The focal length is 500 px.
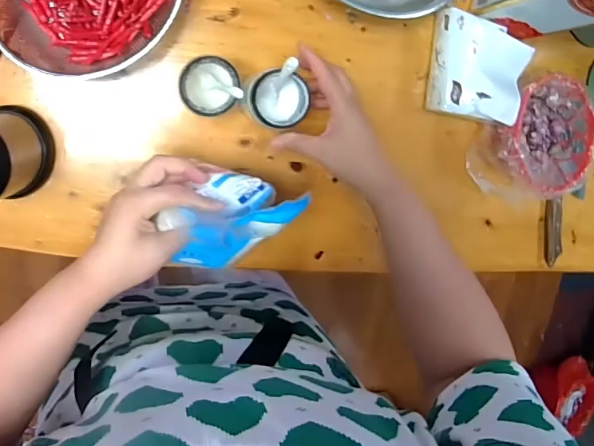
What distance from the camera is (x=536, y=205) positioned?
688mm

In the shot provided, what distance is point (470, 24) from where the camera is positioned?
0.548 m

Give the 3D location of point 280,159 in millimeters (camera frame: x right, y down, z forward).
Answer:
(-19, -75, 589)

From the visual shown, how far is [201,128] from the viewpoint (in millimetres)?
567

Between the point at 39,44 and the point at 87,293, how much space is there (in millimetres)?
292

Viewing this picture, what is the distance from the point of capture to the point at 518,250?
0.711m

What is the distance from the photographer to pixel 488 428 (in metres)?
0.314

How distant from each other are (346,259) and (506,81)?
301 mm

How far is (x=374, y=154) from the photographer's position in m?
0.510

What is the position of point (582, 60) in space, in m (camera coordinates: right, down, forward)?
(0.462, -0.234, 0.651)

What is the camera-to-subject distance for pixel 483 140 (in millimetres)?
635

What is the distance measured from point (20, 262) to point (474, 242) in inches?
46.01

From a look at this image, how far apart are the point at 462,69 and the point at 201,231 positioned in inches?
14.55

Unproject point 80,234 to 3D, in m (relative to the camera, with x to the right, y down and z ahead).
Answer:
(-0.258, 0.016, 0.554)

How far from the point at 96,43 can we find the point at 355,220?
1.231 ft

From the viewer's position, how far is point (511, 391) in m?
0.353

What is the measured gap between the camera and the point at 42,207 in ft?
1.775
